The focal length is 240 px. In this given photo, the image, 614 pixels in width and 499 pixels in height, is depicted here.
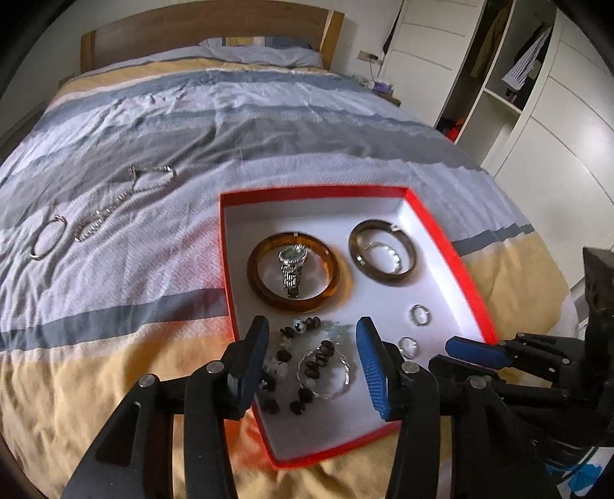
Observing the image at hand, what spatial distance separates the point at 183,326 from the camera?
146 mm

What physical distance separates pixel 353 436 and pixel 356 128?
1.648ft

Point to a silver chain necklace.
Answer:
(114, 203)

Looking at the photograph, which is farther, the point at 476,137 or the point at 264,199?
the point at 476,137

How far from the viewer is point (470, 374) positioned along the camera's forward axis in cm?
11.8

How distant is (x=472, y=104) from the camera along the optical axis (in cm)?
107.3

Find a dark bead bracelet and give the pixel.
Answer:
[307, 364]

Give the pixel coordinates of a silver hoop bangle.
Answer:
[48, 239]

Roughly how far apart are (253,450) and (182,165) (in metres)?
0.309

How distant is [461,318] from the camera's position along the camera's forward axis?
19.8 cm

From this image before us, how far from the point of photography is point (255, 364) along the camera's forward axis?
0.084 metres

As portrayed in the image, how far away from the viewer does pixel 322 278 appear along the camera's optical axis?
19.6 centimetres

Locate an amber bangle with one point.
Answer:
(265, 291)

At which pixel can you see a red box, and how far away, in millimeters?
(427,220), 231 millimeters

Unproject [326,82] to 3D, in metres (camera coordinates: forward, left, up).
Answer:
(0.778, -0.061, 0.745)

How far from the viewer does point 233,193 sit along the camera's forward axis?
0.191m

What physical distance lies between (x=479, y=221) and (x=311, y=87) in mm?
696

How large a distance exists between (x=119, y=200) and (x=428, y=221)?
0.348 m

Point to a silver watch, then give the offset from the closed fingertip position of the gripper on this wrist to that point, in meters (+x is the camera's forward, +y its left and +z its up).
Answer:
[291,268], offset (0.056, 0.016, 0.029)

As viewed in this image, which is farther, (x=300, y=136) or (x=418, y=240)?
(x=300, y=136)

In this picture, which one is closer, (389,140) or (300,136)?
(300,136)

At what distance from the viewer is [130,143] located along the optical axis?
27.1 centimetres

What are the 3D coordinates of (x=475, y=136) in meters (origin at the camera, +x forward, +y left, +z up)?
(1.148, -1.100, 0.841)
